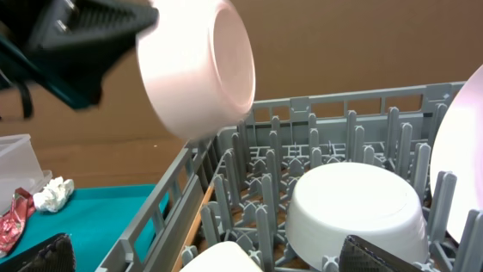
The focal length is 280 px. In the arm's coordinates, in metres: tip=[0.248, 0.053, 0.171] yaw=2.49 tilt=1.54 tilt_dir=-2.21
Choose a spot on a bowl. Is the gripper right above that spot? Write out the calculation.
Bowl: pixel (354, 200)
Spot straight below the gripper: below the picture
Error right in the picture: about 0.107 m
Error up in the picture: about 0.115 m
Picture right, in the arm's axes = (cos(yaw), sin(yaw)) = (cos(2.49), sin(2.49)) = (-0.795, 0.606)
Picture up, in the arm's axes = (-sin(yaw), cos(yaw)) = (-0.606, -0.795)
Move = error right * picture right + error up * picture up = 0.107 * (-0.795, 0.606) + 0.115 * (-0.606, -0.795) = (-0.155, -0.027) m
Target = tip + move = (0.248, 0.053) + (-0.155, -0.027) = (0.093, 0.026) m
Distance to move = sqrt((-0.155)^2 + (-0.027)^2) = 0.157 m
Lined up (within 0.02 m)? 0.157 >= 0.02, so no
